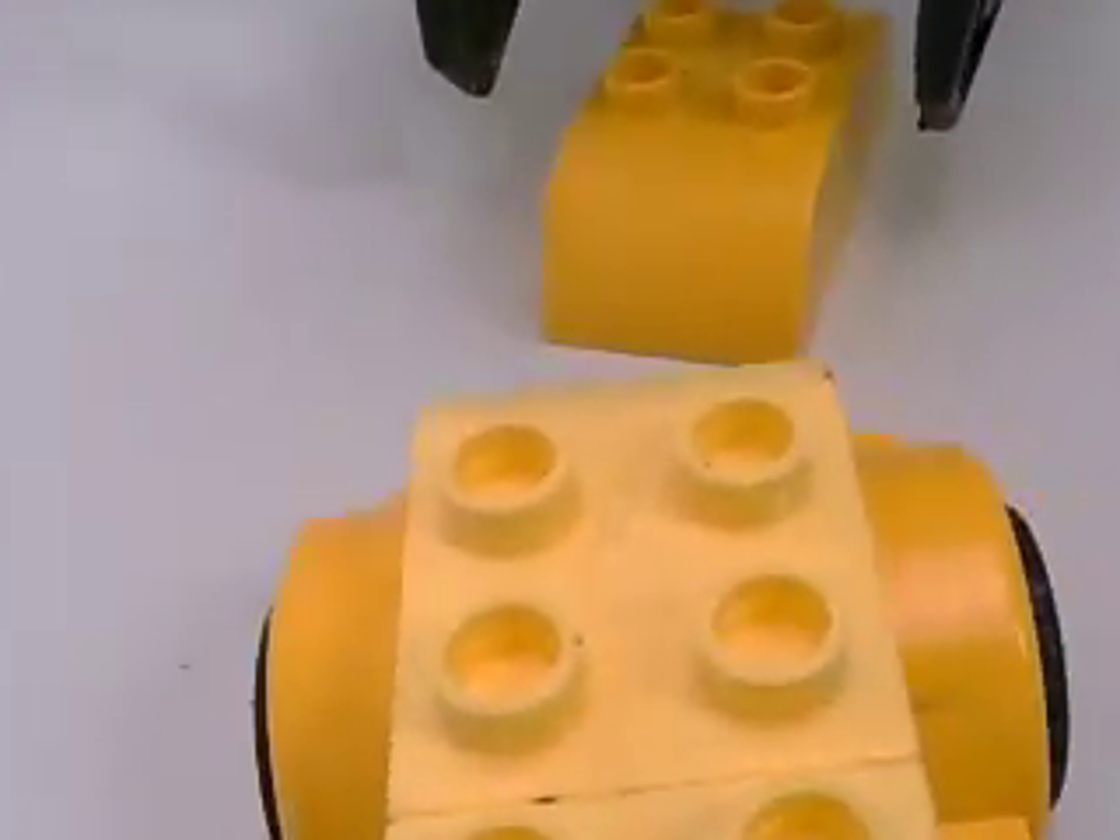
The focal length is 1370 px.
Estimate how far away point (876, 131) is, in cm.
19.1
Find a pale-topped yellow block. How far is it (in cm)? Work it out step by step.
Location: (638, 565)
Edges: (400, 613), (873, 556)
Apparent span = sqrt((873 - 400)^2 + (613 - 556)^2) = 476 px
Real span ≈ 3.1 cm
Depth = focal length * real span / apparent span = 1370 * 3.1 / 476 = 8.9 cm
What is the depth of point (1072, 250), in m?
0.175
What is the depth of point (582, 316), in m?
0.167
